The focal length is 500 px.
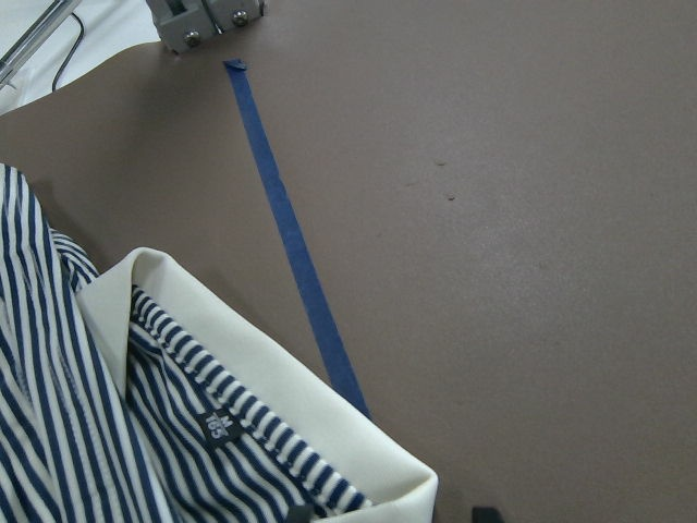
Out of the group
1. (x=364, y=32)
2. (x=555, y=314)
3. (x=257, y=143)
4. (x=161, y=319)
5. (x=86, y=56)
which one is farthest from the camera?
(x=86, y=56)

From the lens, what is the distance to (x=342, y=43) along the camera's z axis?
0.303 metres

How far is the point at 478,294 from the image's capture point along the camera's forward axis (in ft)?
0.662

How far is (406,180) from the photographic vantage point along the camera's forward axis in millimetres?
239

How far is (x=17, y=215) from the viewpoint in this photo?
0.252 metres

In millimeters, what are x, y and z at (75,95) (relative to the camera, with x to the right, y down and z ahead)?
(-185, -111, 339)

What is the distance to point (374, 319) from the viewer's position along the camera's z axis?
0.207m

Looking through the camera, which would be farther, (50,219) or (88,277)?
(50,219)

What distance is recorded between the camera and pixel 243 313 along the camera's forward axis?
0.223m

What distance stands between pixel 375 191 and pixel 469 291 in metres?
0.069

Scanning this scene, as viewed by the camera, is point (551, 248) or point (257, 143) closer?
point (551, 248)

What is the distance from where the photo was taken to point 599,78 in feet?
0.799

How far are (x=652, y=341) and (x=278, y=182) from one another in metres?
0.178

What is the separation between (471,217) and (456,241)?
0.014 metres

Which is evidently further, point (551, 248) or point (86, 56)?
point (86, 56)

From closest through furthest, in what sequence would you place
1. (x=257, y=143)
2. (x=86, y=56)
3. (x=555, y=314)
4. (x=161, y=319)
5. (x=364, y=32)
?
(x=555, y=314), (x=161, y=319), (x=257, y=143), (x=364, y=32), (x=86, y=56)

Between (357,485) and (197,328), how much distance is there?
9.1 cm

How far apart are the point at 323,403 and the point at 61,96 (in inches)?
11.64

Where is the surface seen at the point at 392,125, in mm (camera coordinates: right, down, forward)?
(22, -69, 259)

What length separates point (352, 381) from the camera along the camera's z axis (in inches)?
7.69

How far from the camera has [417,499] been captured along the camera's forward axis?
155 millimetres

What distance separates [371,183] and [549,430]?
132mm

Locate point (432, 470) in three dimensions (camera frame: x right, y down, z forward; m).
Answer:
(0.028, 0.072, 0.172)
